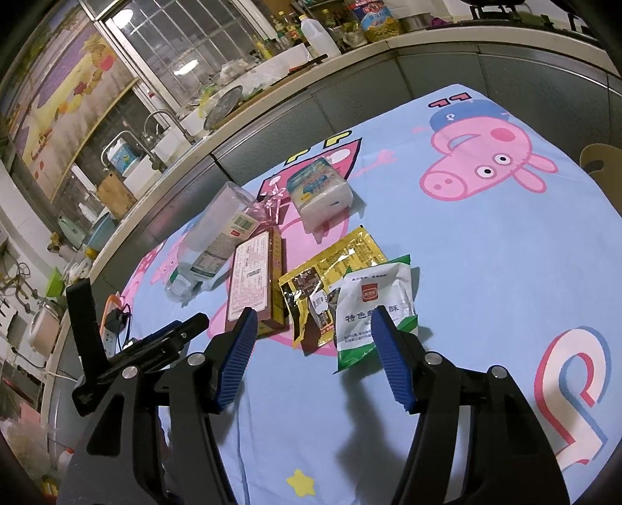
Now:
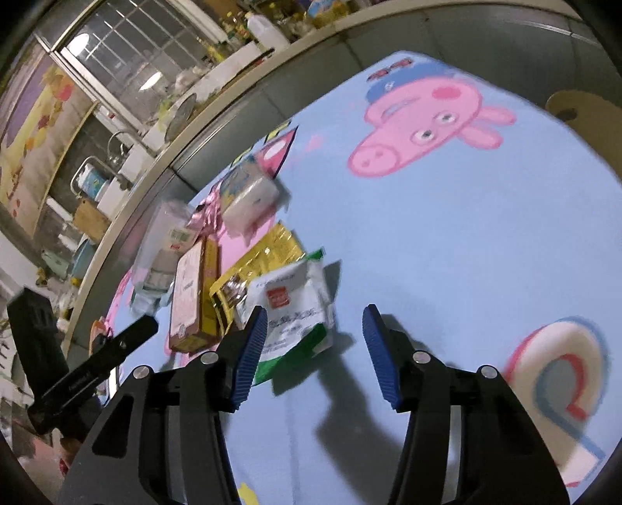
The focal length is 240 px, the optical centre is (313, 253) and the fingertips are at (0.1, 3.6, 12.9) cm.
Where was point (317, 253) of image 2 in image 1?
[405, 258]
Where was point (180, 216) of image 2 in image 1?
[247, 203]
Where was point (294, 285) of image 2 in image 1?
[384, 283]
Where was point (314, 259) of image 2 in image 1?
[404, 263]
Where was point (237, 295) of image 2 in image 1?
[312, 287]
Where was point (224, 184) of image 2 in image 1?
[294, 181]
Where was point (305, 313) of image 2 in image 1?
[390, 308]
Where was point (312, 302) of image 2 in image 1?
[399, 299]
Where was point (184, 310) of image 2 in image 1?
[249, 296]
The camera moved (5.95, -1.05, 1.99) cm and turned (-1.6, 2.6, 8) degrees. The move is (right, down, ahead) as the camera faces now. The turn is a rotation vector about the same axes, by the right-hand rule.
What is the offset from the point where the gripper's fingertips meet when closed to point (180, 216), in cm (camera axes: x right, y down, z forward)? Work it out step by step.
In image 1: (247, 203)
Lens distortion: too large to triangulate
Depth: about 25.5 cm
Right of the camera: about -16.1 cm
Down from the camera: about -4.4 cm
From the fingertips = (right, down, depth) - fingertips = (-16.1, -4.4, 25.5) - (0.1, 3.6, 12.9) = (-16.2, -8.0, 12.6) cm
Between the fingers? no
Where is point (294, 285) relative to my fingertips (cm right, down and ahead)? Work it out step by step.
In image 1: (384, 283)
Lens distortion: small
Corrected for the turn = (384, 283) rotated by (1.6, -2.6, -8) degrees = (375, 267)
Shift in x = 375 - 294 = 81 px
Pixels from centre = 375 - 313 = 62 px
Depth = (focal length * move right - pixels from centre * move ahead) / shift = (240 * 5.95 - 62 * 1.99) / 81 = (1428 - 123.38) / 81 = 1304.62 / 81 = 16.1 cm
Right of the camera = (x - centre x) * depth / focal length = (294 - 313) * 16.1 / 240 = -1.3 cm
Down from the camera = (y - centre y) * depth / focal length = (285 - 253) * 16.1 / 240 = 2.1 cm
From the fingertips = (right, down, depth) - fingertips = (-1.3, 2.1, 16.1) - (0.1, 3.6, 12.9) = (-1.4, -1.5, 3.2) cm
Between the fingers? no
